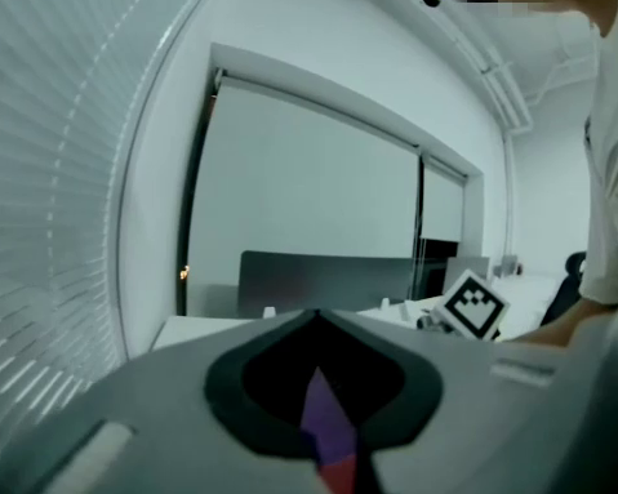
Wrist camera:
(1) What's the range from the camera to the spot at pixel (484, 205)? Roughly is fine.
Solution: 147 cm
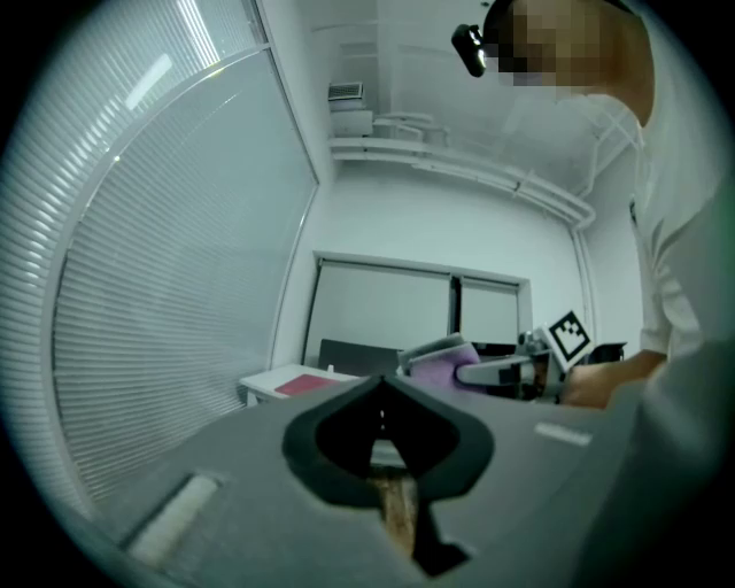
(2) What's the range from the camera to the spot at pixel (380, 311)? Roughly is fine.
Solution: 165 cm
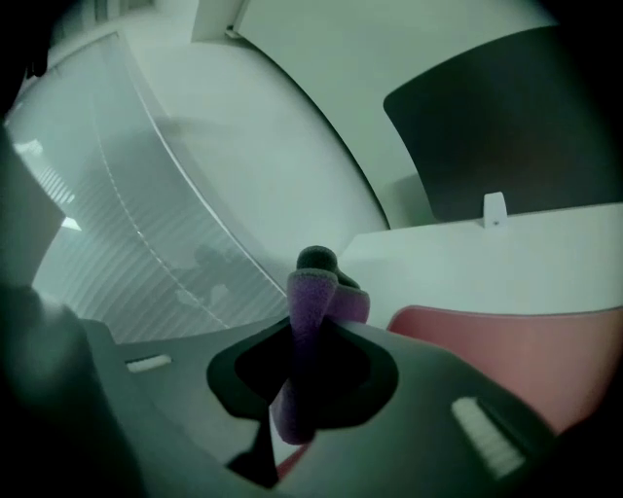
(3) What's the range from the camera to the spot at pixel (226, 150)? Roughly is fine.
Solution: 29 cm
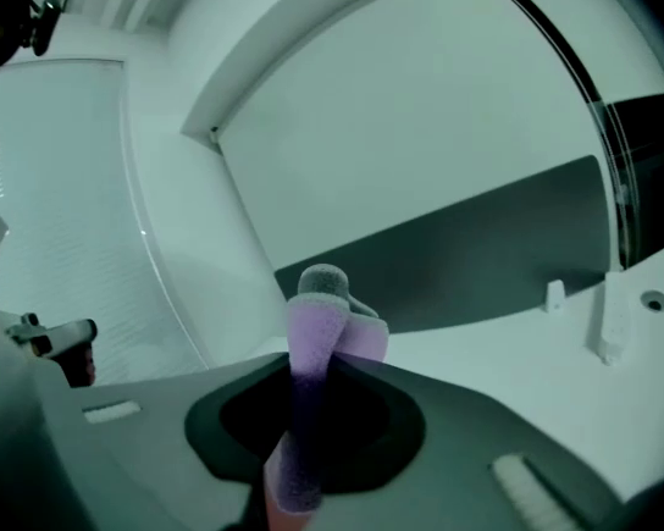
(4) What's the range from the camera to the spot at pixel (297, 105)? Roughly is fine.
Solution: 53 cm
